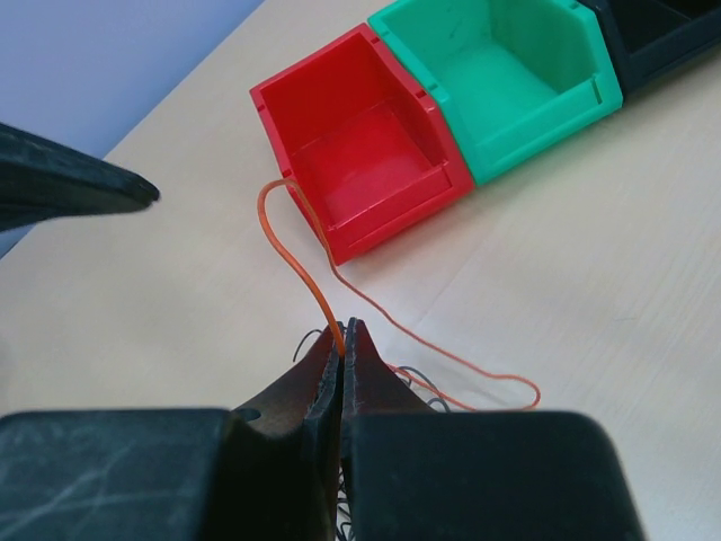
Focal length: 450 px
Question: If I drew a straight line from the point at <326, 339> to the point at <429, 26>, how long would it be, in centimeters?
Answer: 37.6

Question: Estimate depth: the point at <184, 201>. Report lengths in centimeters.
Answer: 48.3

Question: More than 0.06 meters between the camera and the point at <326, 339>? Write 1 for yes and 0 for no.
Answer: 1

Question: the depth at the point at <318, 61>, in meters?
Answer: 0.388

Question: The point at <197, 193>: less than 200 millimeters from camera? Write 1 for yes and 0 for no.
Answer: 0

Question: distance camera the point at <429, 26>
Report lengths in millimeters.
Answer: 401

